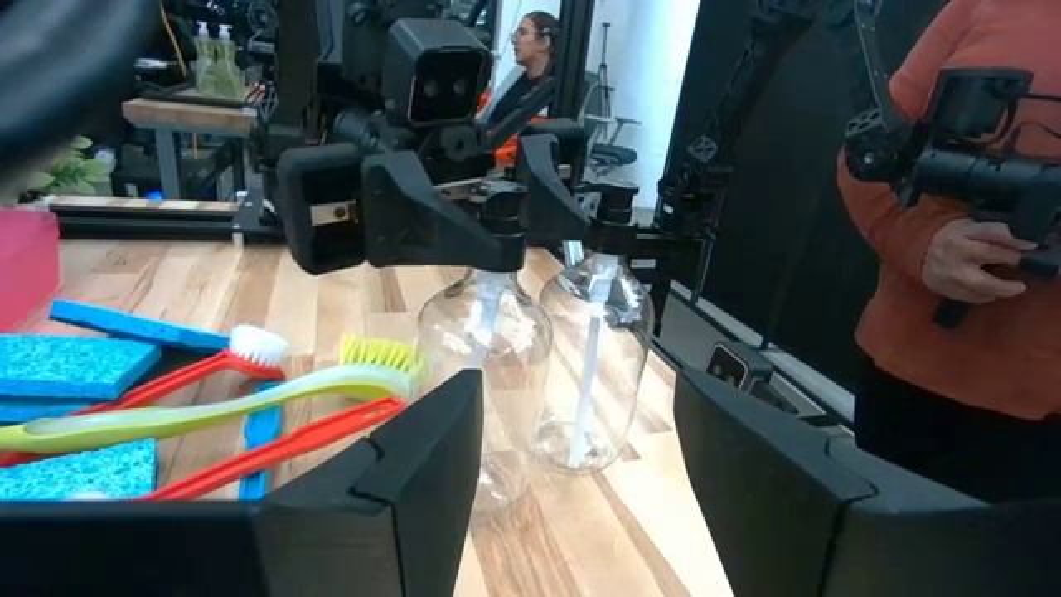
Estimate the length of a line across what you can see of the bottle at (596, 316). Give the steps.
Real size ≈ 18.9 cm
Opposite edges: (589, 471), (602, 186)
Size in the image = sqrt((602 - 589)^2 + (471 - 186)^2) = 285 px
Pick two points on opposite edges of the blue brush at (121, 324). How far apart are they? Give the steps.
Real size ≈ 12.7 cm
Opposite edges: (52, 309), (225, 348)
Size in the image = sqrt((225 - 52)^2 + (348 - 309)^2) = 177 px
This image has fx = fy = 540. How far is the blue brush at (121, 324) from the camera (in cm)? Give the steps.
Distance from the camera = focal length * real size / size in the image = 540 * 12.7 / 177 = 38.7 cm
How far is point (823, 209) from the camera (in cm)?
231.9
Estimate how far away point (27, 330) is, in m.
0.441
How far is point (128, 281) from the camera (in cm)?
54.8
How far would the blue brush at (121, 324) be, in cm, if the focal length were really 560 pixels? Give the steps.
Distance from the camera = focal length * real size / size in the image = 560 * 12.7 / 177 = 40.2 cm
